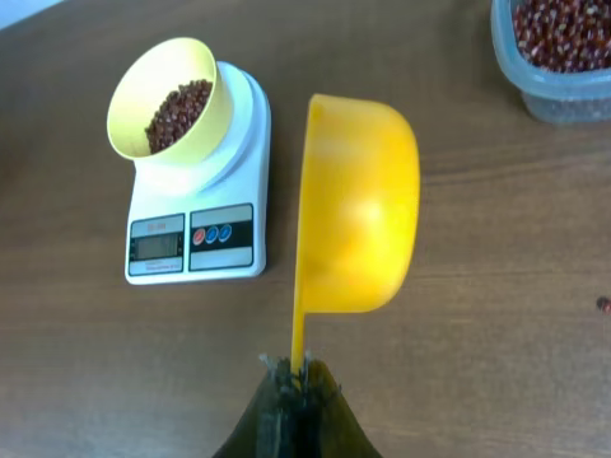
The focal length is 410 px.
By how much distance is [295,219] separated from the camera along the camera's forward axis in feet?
1.192

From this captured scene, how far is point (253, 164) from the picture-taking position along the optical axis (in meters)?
0.372

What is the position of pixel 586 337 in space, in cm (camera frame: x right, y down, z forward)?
(17.3, 6.7, 25.3)

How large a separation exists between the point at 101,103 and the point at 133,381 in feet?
1.187

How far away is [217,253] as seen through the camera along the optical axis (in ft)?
1.197

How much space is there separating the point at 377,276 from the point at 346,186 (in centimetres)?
2.3

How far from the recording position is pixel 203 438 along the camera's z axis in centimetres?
33.5

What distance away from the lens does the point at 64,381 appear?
414mm

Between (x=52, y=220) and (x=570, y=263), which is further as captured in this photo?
(x=52, y=220)

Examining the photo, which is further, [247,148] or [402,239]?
[247,148]

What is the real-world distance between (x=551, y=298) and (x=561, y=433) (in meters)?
0.080

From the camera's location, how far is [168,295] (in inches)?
15.52

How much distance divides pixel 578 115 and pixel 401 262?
25.1 centimetres

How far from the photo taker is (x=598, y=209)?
0.891 feet

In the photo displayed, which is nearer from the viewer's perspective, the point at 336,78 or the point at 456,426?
the point at 456,426

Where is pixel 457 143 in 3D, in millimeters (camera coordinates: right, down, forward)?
(120, -68, 325)

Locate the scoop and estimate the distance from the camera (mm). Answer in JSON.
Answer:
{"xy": [359, 205], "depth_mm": 96}

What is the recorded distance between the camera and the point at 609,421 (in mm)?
237
